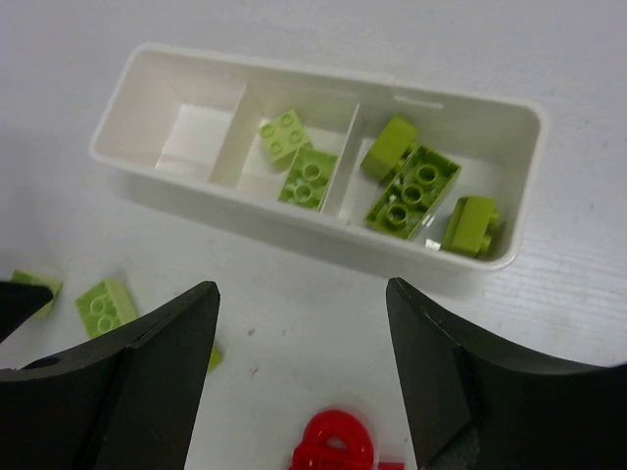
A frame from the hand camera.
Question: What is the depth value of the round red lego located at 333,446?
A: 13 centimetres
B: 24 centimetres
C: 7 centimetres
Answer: B

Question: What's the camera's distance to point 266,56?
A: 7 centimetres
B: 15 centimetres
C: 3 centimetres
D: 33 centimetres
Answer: D

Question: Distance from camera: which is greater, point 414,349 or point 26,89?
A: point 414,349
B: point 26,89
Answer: B

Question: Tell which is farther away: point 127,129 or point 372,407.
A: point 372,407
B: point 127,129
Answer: B

